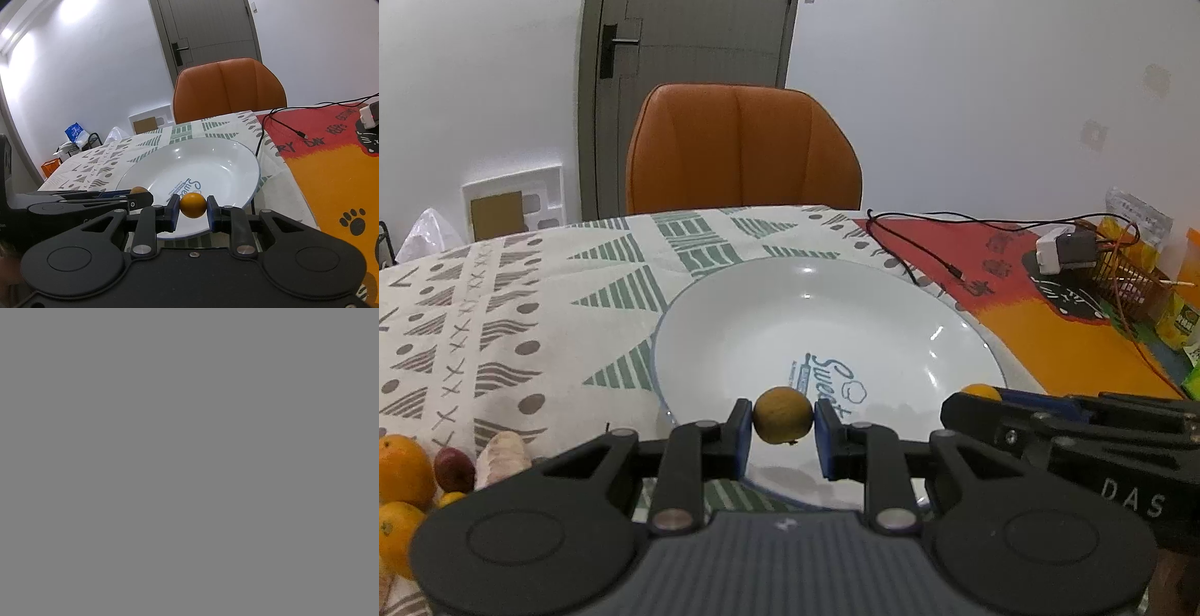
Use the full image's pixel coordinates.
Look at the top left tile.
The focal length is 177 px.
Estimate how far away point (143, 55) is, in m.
1.423
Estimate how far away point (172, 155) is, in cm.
31.5
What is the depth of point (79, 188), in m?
0.340
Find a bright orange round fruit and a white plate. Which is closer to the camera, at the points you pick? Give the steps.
Bright orange round fruit: pixel (193, 205), depth ≈ 12.9 cm
White plate: pixel (225, 166), depth ≈ 27.0 cm
Comparison: 12.9 < 27.0
Closer: bright orange round fruit
